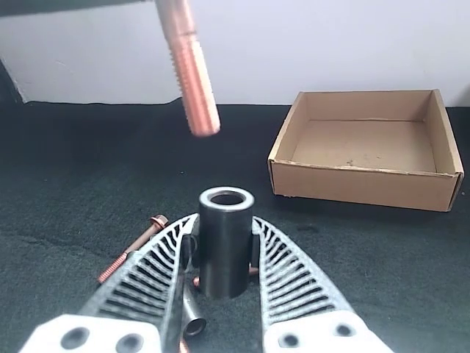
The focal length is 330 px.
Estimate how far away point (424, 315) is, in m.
0.213
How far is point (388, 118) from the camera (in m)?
0.378
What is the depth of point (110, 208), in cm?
36.6
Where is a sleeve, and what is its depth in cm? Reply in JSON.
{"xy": [225, 243], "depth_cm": 11.7}
